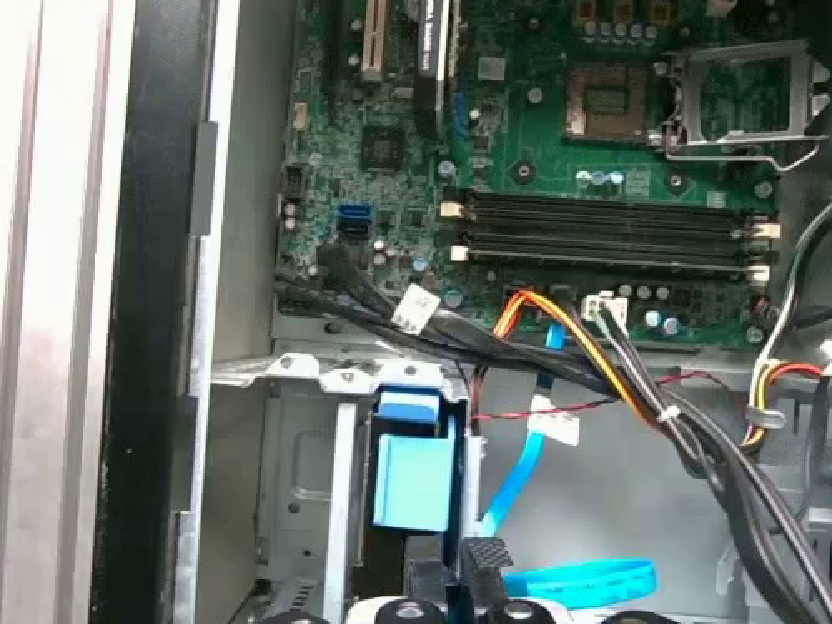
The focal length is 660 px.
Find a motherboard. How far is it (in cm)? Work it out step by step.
Position in the image: (559, 102)
Edge pixels: (293, 86), (814, 134)
Size in the image = √((814 - 293)² + (134 - 86)²) = 523 px
Real size ≈ 24.9 cm
Depth = focal length × real size / size in the image = 660 × 24.9 / 523 = 31.4 cm
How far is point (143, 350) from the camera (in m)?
0.181
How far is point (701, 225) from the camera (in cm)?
32.2
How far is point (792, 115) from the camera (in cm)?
30.2
